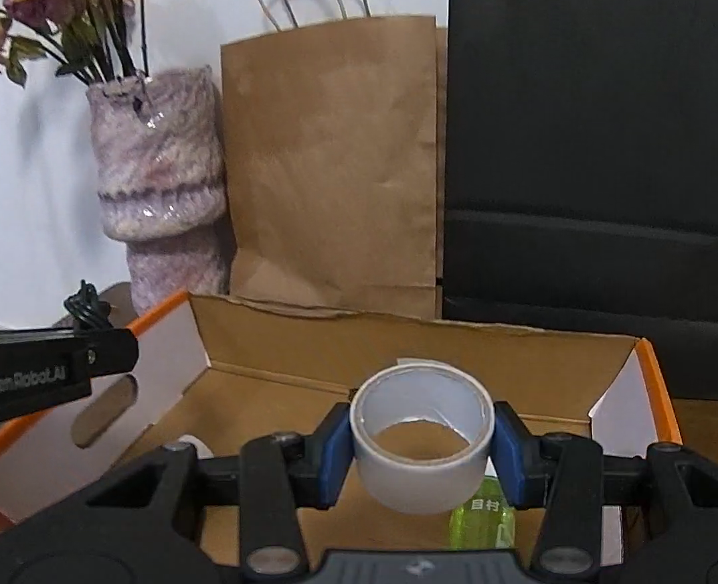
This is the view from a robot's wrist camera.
Q1. What is the depth value of the spot at [228, 176]? I need it in cm.
A1. 45.4 cm

Q2. Which has the lower depth value, the spot at [47, 296] or the spot at [456, 531]?
A2. The spot at [456, 531]

Q3. Which one is less deep in the scene, the spot at [406, 94] or the green bottle near [482, 520]?
A3. The green bottle near [482, 520]

Q4. What's the straight distance from the spot at [47, 296] over to the green bottle near [482, 520]? I need it in cm.
A4. 79.5 cm

Q5. Could you check which is nearer to the camera, the spot at [295, 390] or the spot at [514, 580]?
A5. The spot at [514, 580]

Q6. distance camera the spot at [85, 154]
I need it in cm.
A6. 57.4 cm

Q7. For the log: distance between the spot at [295, 390] and the spot at [228, 176]? I need it in cm.
A7. 21.7 cm

